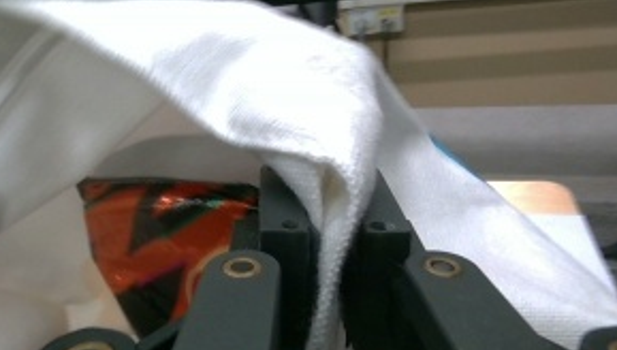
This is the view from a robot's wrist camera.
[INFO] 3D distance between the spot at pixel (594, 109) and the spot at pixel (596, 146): 0.38m.
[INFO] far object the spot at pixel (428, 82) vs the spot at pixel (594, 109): The spot at pixel (594, 109).
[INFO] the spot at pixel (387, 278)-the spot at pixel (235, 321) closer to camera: The spot at pixel (235, 321).
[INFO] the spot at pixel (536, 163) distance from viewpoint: 1.87m.
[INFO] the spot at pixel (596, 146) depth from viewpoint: 1.92m.
